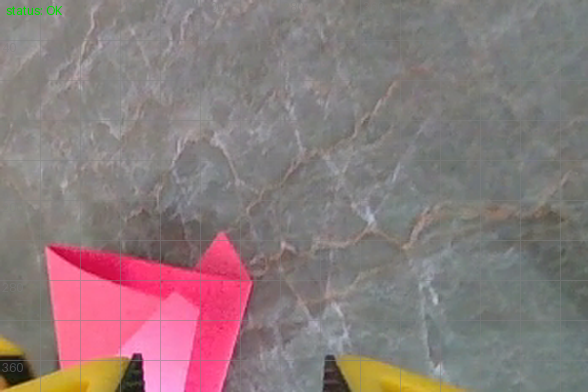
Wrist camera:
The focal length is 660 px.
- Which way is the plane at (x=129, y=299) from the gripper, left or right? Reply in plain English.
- The plane at (x=129, y=299) is positioned to the gripper's left.
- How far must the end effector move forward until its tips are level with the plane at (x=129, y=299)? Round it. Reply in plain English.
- Counting only the direction the gripper points, the plane at (x=129, y=299) is ahead of the jaw tips by 7 cm.
